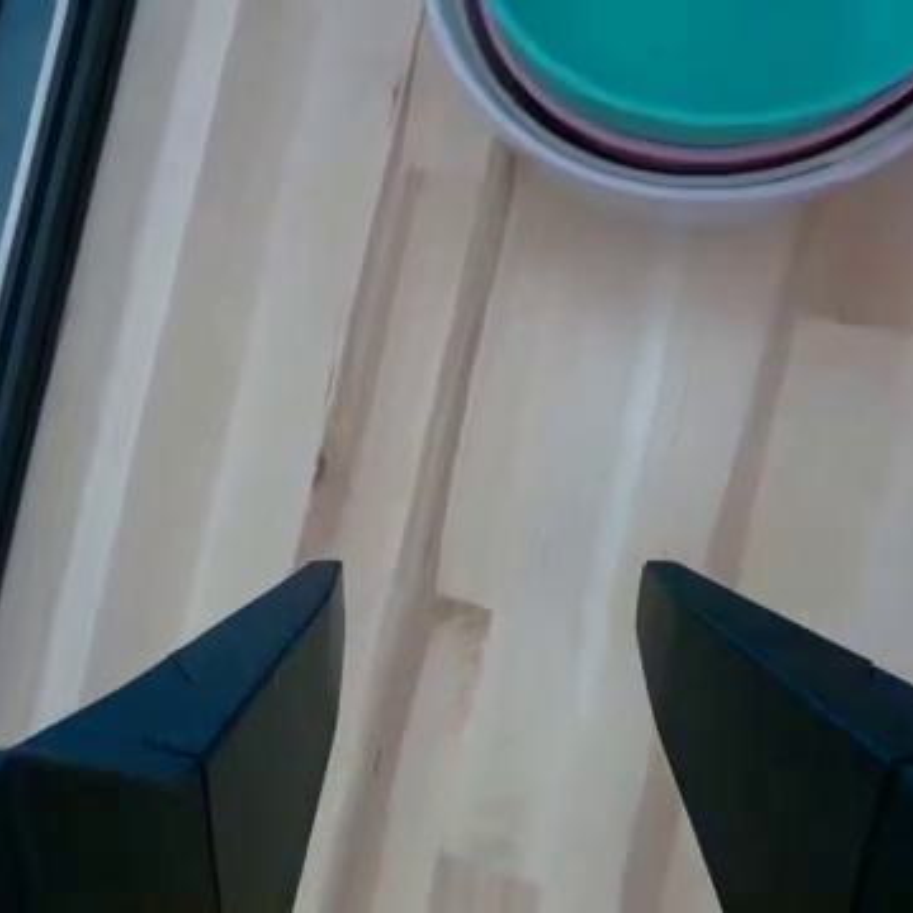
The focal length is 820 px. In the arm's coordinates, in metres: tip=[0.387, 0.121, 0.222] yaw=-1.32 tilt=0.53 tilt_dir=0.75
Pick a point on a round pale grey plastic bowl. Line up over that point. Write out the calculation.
Round pale grey plastic bowl: at (688, 199)
Spot straight below the gripper: (591, 575)
Error right in the image ≈ 0.036 m
Error up in the image ≈ 0.109 m
Image right, in the arm's axes = (cos(yaw), sin(yaw)) = (cos(-1.32), sin(-1.32)) = (0.248, -0.969)
Image up, in the arm's axes = (-sin(yaw), cos(yaw)) = (0.969, 0.248)
Move = error right × image right + error up × image up = 0.036 × (0.248, -0.969) + 0.109 × (0.969, 0.248) = (0.115, -0.008) m
New position = tip + move = (0.387, 0.121) + (0.115, -0.008) = (0.502, 0.113) m
Distance to move = √(0.115² + (-0.008)²) = 0.115 m
Lined up already (within 0.02 m)? 0.115 ≥ 0.02, so no
